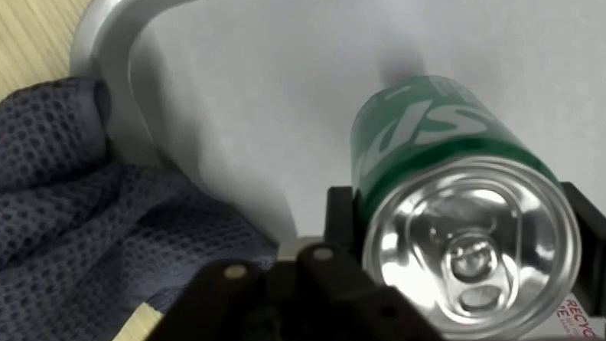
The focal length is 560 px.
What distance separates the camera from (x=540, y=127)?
10.31 inches

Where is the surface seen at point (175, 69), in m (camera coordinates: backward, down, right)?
(-0.264, -0.047, -0.059)

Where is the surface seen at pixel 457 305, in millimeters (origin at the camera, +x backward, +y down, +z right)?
(-145, 35, 41)

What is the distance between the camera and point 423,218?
0.141m

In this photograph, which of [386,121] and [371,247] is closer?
[371,247]

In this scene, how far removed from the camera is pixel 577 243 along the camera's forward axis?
5.28 inches

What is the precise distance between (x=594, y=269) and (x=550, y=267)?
1.0 centimetres

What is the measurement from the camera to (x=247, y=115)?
0.271 metres

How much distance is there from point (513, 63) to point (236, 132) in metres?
0.135

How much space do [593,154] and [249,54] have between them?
174 mm

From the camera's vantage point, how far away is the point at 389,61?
0.255 meters

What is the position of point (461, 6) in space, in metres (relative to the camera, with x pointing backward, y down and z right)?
(-0.243, -0.073, 0.071)

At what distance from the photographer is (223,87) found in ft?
0.874

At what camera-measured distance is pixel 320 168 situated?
279mm

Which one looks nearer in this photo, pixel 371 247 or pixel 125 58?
pixel 371 247

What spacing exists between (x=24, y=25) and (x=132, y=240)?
11.0 cm

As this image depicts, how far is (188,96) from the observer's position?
26.9cm

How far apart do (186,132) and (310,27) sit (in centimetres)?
7.9

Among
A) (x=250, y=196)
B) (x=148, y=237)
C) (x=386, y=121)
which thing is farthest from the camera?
(x=250, y=196)

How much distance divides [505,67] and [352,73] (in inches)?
2.81

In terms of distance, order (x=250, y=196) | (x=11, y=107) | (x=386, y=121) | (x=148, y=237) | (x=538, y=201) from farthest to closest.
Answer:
1. (x=250, y=196)
2. (x=148, y=237)
3. (x=11, y=107)
4. (x=386, y=121)
5. (x=538, y=201)

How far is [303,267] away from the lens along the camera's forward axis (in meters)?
0.118
